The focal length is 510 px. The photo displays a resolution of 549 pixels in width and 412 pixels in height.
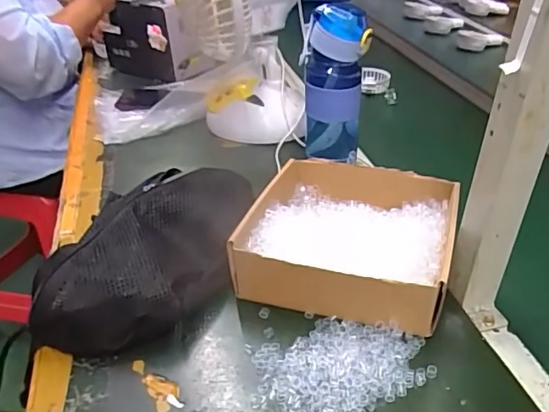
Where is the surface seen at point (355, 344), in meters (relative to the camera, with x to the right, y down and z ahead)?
(0.073, 0.126, 0.451)

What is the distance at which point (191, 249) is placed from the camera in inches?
20.92

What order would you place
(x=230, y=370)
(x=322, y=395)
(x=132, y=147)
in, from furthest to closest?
1. (x=132, y=147)
2. (x=230, y=370)
3. (x=322, y=395)

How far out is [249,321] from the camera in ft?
1.641

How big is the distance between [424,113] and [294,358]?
0.698 m

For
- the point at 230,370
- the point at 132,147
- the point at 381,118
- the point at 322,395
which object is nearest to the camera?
the point at 322,395

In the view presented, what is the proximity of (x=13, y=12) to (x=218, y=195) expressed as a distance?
648 millimetres

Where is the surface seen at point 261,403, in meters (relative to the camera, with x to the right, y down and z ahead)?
(-0.011, 0.165, 0.419)

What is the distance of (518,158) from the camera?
0.428 meters

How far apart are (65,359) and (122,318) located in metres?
0.069

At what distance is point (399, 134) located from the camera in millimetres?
987

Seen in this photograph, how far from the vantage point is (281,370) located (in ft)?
1.438

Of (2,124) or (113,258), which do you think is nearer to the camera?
(113,258)

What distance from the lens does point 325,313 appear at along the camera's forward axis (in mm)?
495

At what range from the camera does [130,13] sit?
1.063 metres

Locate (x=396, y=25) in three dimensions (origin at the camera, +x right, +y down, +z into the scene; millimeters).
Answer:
(414, -606, 1732)

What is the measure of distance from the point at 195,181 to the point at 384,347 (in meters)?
0.290

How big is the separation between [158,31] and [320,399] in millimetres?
830

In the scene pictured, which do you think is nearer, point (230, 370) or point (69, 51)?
point (230, 370)

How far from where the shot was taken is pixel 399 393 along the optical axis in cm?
41.7

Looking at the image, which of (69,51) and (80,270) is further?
(69,51)

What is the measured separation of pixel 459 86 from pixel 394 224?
737mm

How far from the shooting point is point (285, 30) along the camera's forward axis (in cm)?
82.4
